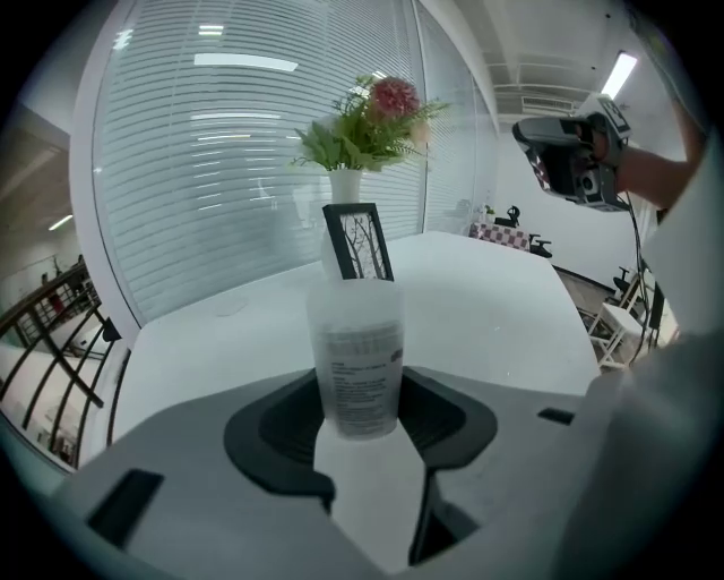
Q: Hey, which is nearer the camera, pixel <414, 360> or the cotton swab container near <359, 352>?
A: The cotton swab container near <359, 352>.
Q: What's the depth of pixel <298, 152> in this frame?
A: 0.339 meters.
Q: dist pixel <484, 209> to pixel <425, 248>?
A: 1.926 meters.
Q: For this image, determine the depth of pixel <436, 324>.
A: 0.225 meters.
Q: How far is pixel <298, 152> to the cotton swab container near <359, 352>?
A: 0.475 meters.
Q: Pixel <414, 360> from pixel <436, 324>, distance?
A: 0.075 meters.
